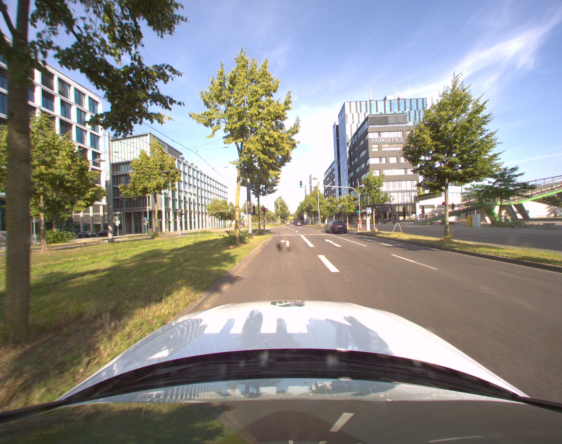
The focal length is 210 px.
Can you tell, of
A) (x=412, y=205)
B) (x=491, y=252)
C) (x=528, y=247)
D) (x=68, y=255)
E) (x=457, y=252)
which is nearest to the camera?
(x=491, y=252)

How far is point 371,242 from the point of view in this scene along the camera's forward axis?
46.6ft

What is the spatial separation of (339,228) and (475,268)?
1592cm

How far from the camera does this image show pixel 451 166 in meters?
11.7

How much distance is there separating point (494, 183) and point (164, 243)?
117ft

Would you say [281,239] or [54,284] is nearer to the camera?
[54,284]

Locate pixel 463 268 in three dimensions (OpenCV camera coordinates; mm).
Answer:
(5452, 1428, 6410)

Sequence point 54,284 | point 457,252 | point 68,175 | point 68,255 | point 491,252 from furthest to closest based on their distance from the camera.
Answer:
1. point 68,175
2. point 68,255
3. point 457,252
4. point 491,252
5. point 54,284

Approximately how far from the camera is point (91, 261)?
28.1 feet

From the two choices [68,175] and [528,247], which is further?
[68,175]

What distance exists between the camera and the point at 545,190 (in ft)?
109

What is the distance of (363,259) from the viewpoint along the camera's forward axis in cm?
803

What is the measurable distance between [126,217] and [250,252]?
78.0m

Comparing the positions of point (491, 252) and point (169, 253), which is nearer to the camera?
point (491, 252)

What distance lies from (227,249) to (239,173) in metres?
4.74

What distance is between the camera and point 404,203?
5498 centimetres

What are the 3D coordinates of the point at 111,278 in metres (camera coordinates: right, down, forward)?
(-4.72, 1.55, 5.72)

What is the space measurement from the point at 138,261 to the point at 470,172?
53.8 feet

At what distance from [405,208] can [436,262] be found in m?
55.6

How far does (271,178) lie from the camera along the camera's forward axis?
68.3 feet

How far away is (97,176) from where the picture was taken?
1358cm

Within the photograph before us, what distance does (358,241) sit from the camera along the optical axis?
48.8 ft

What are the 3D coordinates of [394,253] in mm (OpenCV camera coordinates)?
(4876, 1442, 9335)
